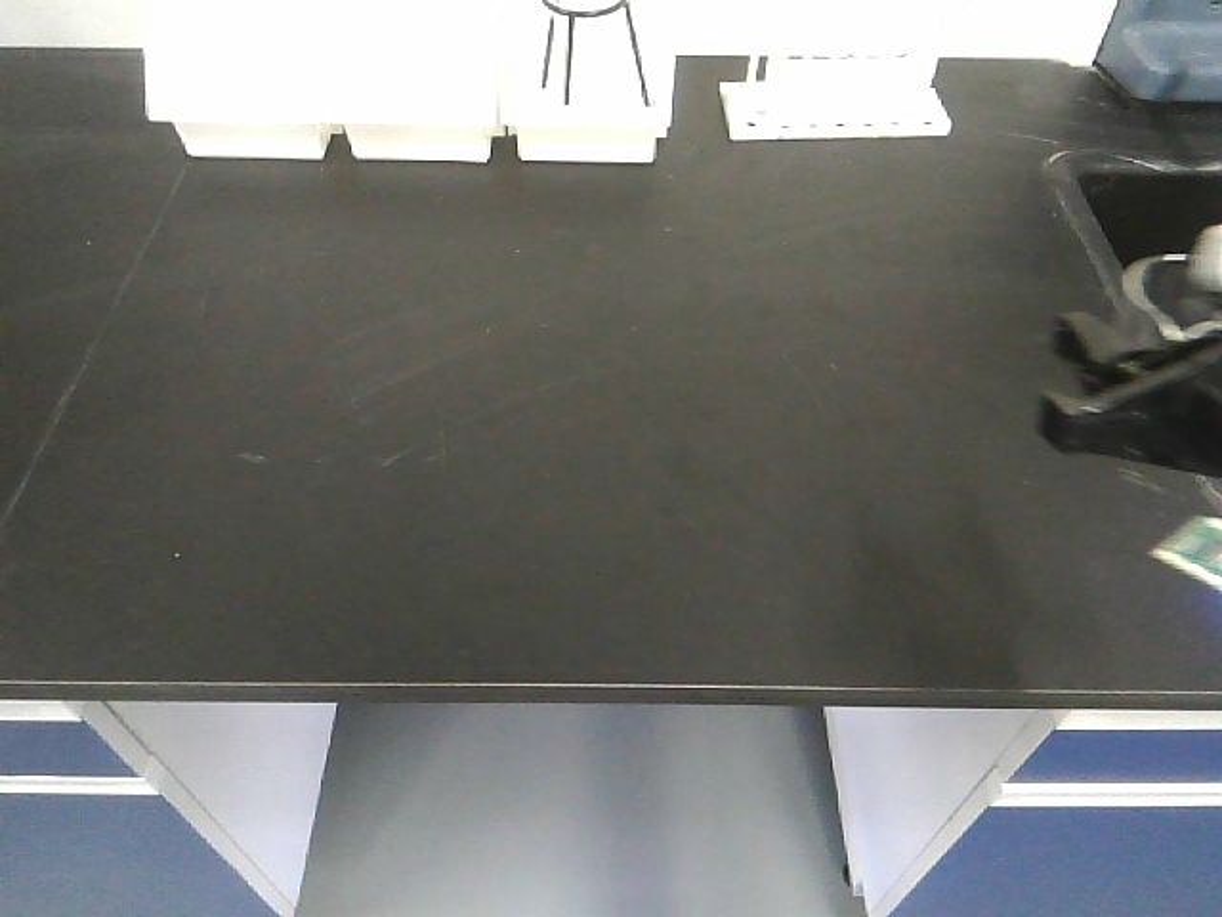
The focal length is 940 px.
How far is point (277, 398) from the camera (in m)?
0.707
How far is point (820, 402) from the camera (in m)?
0.700
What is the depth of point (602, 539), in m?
0.628
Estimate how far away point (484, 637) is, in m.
0.577
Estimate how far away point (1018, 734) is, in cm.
70.5
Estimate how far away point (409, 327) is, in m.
0.758
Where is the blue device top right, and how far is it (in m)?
(1150, 48), 0.954 m
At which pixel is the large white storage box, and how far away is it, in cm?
(205, 62), 92.7 cm
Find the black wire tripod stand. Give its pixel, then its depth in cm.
(632, 37), 101.5 cm
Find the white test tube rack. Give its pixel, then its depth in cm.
(799, 96), 93.5 cm
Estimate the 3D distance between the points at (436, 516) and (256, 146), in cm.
48.1
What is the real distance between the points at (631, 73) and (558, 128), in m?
0.196
